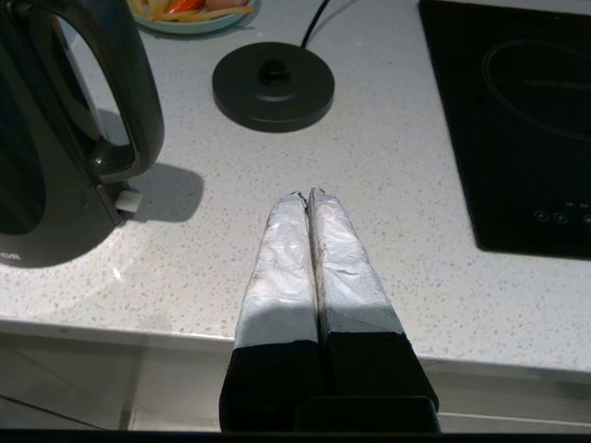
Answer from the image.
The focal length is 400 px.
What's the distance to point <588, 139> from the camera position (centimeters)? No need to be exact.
~48 cm.

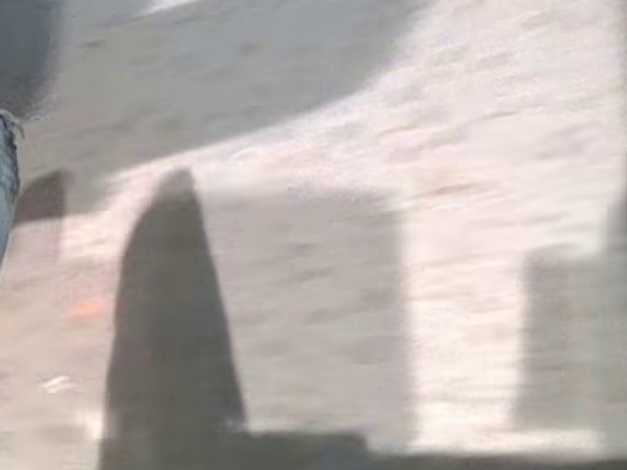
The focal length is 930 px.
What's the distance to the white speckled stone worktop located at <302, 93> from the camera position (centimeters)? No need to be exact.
~17 cm.

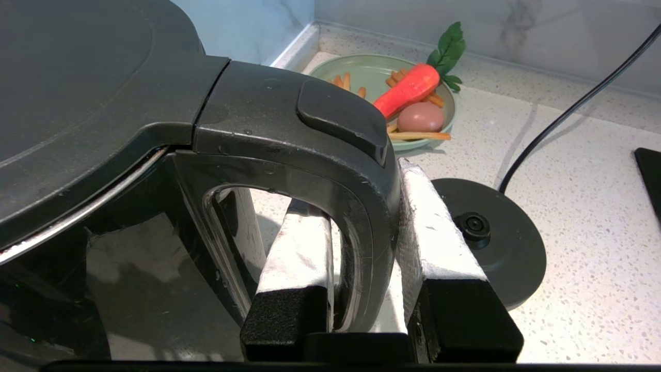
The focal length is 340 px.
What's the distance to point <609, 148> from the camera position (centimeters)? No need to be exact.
~43 cm.

